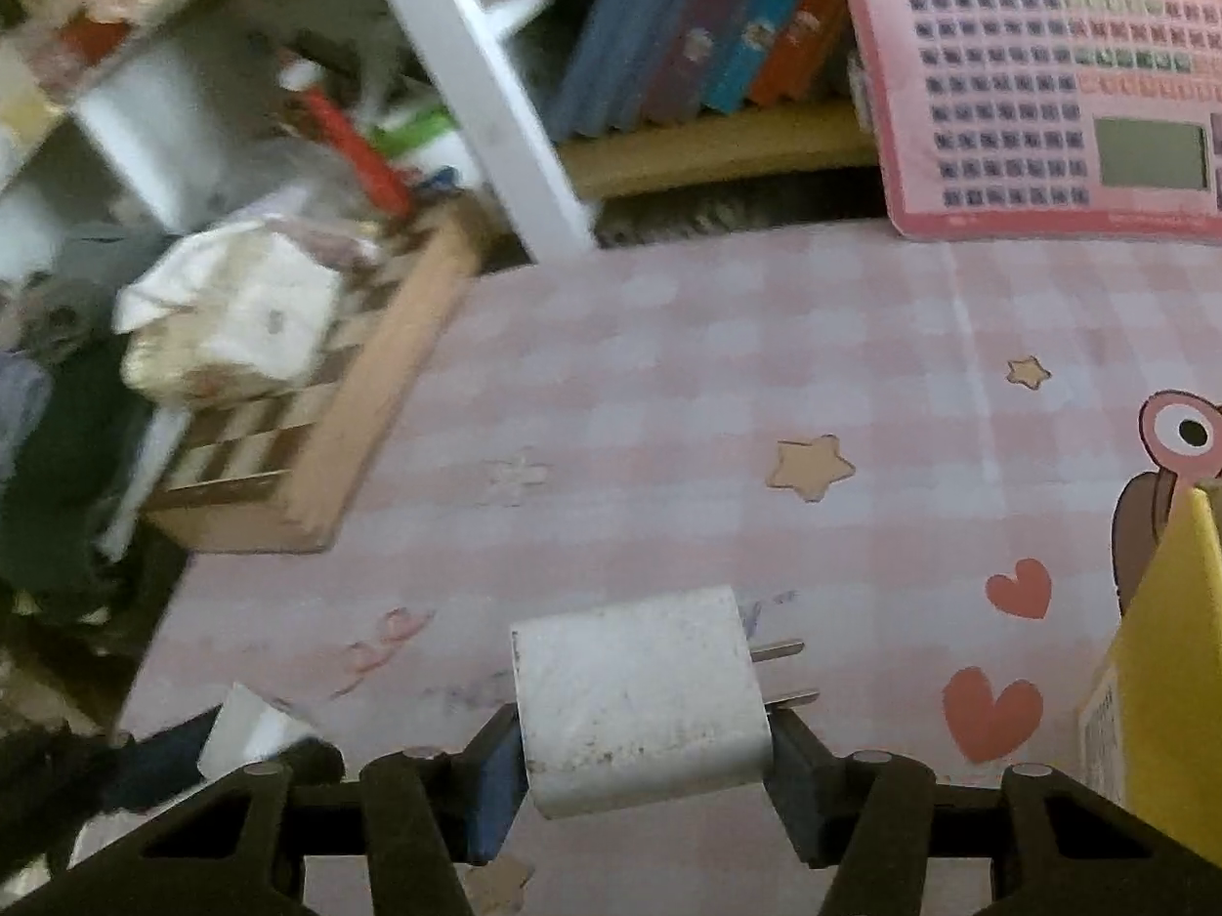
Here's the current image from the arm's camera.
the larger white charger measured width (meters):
0.044
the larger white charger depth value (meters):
0.131
